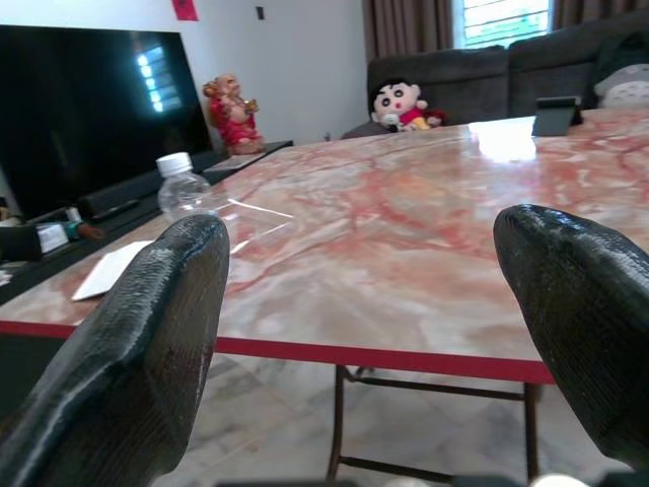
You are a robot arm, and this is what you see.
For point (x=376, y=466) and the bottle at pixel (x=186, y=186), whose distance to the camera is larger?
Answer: Point (x=376, y=466)
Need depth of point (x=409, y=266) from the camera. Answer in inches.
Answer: 15.9 in
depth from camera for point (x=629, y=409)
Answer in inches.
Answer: 2.5 in
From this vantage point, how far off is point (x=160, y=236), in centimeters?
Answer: 8.0 cm
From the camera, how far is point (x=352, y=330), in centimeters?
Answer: 32.7 cm
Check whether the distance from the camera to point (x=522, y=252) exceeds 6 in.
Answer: No
